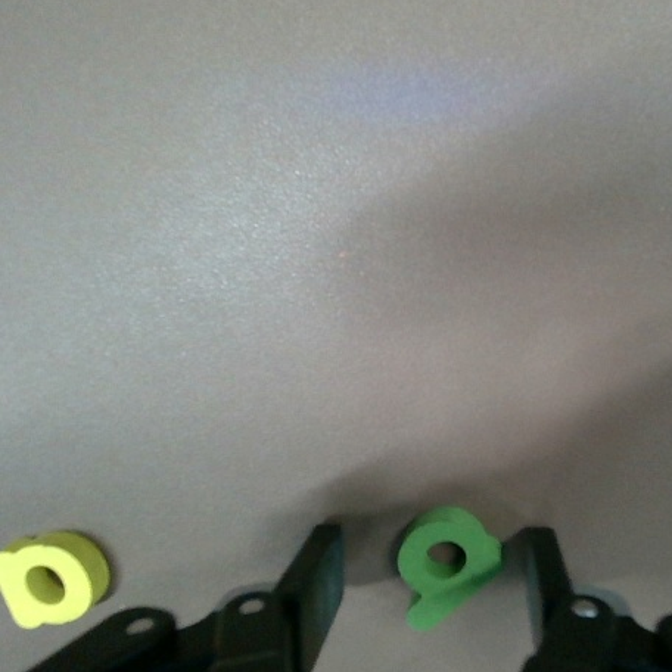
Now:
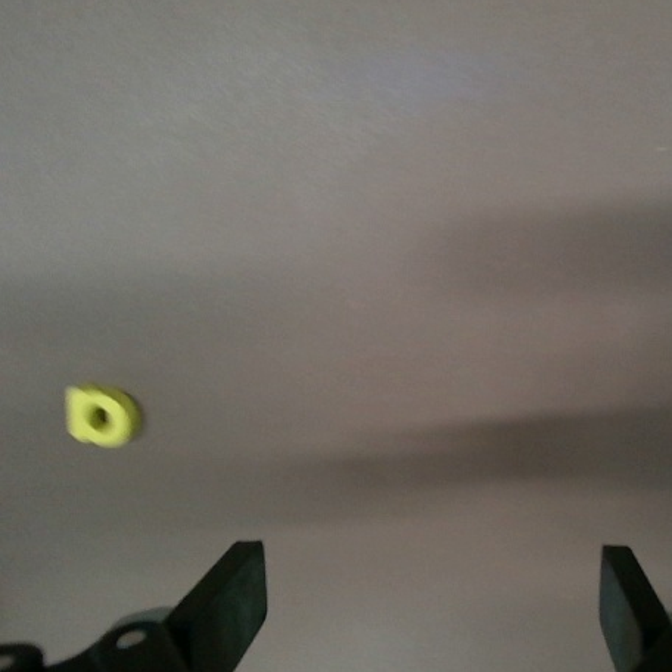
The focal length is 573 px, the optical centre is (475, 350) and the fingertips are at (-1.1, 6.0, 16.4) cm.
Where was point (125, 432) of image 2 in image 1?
[90, 593]
